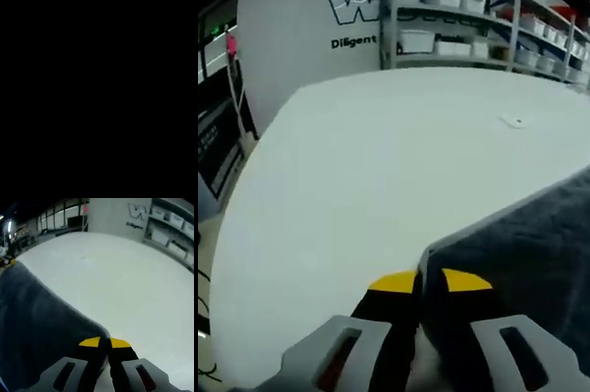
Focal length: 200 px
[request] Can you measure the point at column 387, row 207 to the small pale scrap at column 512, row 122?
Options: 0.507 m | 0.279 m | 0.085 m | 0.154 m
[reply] 0.279 m
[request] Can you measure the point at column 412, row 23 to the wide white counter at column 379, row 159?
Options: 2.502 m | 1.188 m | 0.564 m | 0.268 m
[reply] 2.502 m
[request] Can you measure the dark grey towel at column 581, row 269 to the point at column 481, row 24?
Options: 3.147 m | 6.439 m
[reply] 3.147 m
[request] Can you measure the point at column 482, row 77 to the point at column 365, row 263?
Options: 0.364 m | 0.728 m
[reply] 0.728 m
